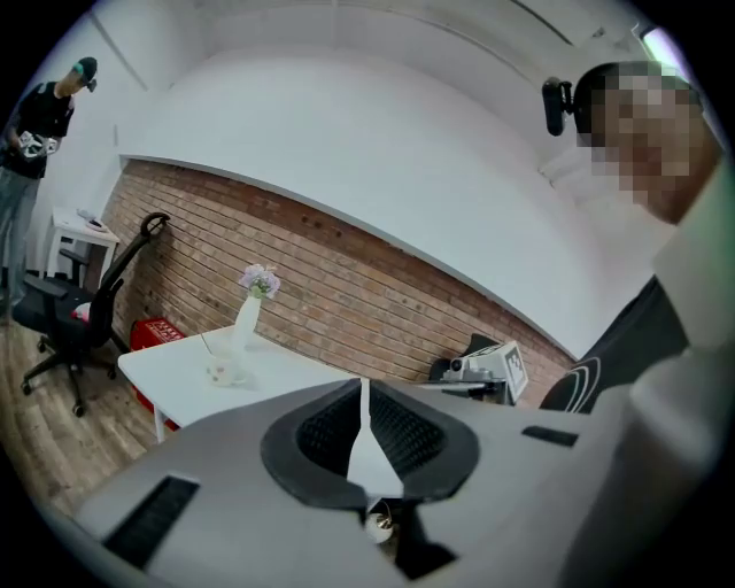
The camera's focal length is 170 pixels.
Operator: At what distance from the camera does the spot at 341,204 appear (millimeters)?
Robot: 710mm.
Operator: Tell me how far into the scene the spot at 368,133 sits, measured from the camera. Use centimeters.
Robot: 73.1cm.
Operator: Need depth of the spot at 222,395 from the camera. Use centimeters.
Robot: 31.2cm.
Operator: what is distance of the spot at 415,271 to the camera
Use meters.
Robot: 0.903m.
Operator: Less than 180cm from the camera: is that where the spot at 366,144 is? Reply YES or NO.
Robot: YES.
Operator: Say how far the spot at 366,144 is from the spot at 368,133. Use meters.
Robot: 0.083m.
